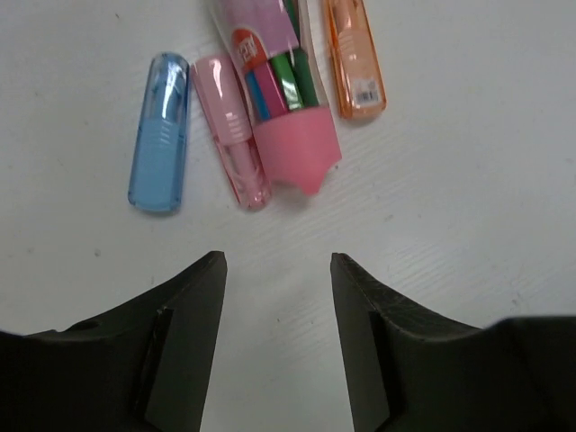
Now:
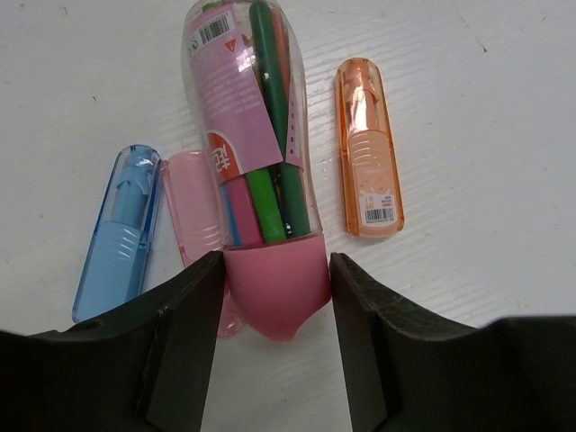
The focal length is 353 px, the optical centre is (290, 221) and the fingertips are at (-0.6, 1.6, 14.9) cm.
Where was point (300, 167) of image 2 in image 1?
[307, 55]
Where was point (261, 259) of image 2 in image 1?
[289, 123]
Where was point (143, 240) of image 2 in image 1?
[181, 132]
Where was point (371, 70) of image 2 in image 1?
out of view
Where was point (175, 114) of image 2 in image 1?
[191, 28]
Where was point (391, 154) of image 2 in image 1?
[372, 48]
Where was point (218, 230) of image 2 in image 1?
[244, 118]
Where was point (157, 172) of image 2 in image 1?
[187, 74]
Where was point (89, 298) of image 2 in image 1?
[141, 183]
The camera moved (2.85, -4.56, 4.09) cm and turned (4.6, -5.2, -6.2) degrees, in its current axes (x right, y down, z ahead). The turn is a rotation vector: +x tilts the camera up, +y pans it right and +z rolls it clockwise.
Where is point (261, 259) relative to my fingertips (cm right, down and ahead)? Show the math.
In image 1: (289, 123)
Lens distortion: small
Corrected for the turn = (289, 123) rotated by (-4.6, 5.2, 6.2) degrees = (330, 155)
Parallax in y = 155 - 259 = -104 px
Pixels from centre = 155 - 221 = -66 px
Depth = (focal length · move down - pixels from centre · move ahead) / parallax = (353 · (-4.56) - (-66) · 4.09) / (-104) = (-1609.68 - (-269.94)) / (-104) = -1339.74 / (-104) = 12.9 cm
Right of the camera = (x - centre x) · depth / focal length = (261 - 290) · 12.9 / 353 = -1.1 cm
Down from the camera = (y - centre y) · depth / focal length = (259 - 221) · 12.9 / 353 = 1.4 cm
From the fingertips = (right, down, depth) - fingertips = (-1.1, 1.4, 12.9) - (-0.6, 1.6, 14.9) = (-0.5, -0.2, -2.0) cm
Would the fingertips close on that exact spot? maybe
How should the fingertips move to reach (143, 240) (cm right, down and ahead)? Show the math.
In image 1: (181, 132)
Lens distortion: small
Corrected for the turn = (181, 132) rotated by (-4.6, 5.2, 6.2) degrees = (225, 154)
Parallax in y = 154 - 240 = -86 px
Pixels from centre = 154 - 221 = -67 px
Depth = (focal length · move down - pixels from centre · move ahead) / parallax = (353 · (-4.56) - (-67) · 4.09) / (-86) = (-1609.68 - (-274.03)) / (-86) = -1335.65 / (-86) = 15.5 cm
Right of the camera = (x - centre x) · depth / focal length = (143 - 290) · 15.5 / 353 = -6.5 cm
Down from the camera = (y - centre y) · depth / focal length = (240 - 221) · 15.5 / 353 = 0.8 cm
From the fingertips = (right, down, depth) - fingertips = (-6.5, 0.8, 15.5) - (-0.6, 1.6, 14.9) = (-5.9, -0.8, 0.6) cm
Would the fingertips close on that exact spot? no
